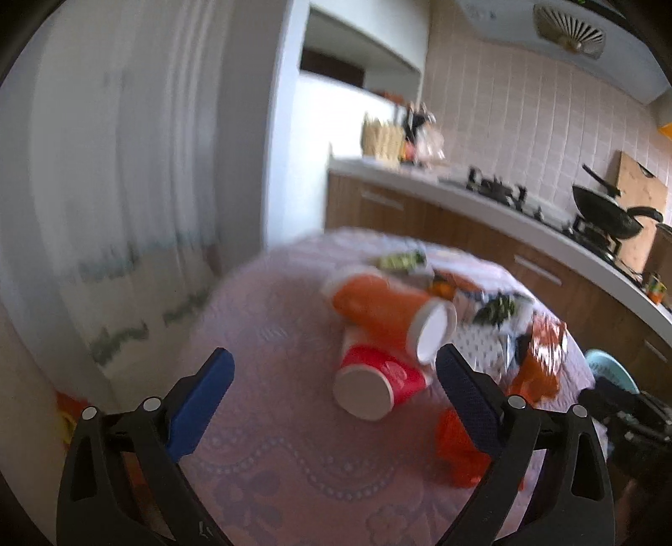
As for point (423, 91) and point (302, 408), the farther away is point (423, 91).
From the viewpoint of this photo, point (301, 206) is 78.2 cm away.
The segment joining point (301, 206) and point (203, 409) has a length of 75.8 cm.
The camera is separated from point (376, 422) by 19.5 cm.
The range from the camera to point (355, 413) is 19.6 cm.
